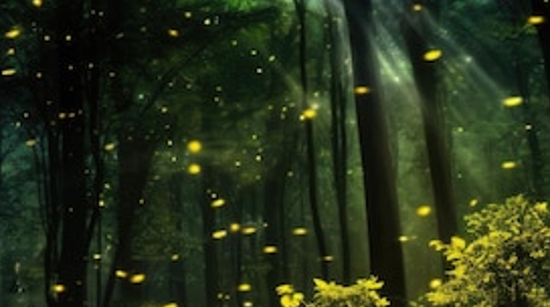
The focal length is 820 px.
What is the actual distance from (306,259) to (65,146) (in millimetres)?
25249

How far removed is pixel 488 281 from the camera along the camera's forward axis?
10537 millimetres

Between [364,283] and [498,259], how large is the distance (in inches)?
74.2

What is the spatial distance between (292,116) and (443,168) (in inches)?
374

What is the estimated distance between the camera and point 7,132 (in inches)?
1423

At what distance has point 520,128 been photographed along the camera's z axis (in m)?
33.0

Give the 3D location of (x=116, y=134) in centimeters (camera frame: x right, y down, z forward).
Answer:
(-456, -55, 2328)

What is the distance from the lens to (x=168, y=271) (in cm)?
3953

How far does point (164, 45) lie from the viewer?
2181cm

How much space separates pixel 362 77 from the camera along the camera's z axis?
48.0 feet

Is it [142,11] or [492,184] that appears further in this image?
[492,184]

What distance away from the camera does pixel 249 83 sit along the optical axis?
27.4 metres

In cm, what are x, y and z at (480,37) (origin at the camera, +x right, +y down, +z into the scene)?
(801, -451, 3304)

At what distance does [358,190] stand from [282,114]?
19.0 metres

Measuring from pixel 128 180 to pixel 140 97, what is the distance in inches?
129

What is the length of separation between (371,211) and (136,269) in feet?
56.1

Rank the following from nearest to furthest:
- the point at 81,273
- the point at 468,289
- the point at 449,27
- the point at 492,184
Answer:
the point at 468,289, the point at 81,273, the point at 449,27, the point at 492,184

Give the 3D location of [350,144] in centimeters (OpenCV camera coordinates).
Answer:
(378, -43, 4144)

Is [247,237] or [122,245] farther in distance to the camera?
[247,237]

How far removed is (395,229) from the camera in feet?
45.6

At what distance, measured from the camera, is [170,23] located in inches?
867

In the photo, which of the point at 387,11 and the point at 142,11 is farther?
the point at 387,11

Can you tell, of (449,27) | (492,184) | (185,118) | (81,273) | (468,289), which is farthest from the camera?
(492,184)
